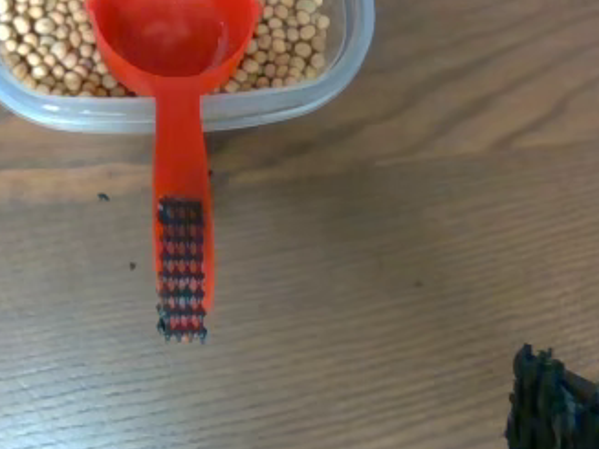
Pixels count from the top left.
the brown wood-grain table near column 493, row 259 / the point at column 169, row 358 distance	18 centimeters.
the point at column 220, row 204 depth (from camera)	29 centimeters.
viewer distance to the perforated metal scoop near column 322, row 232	Not visible.
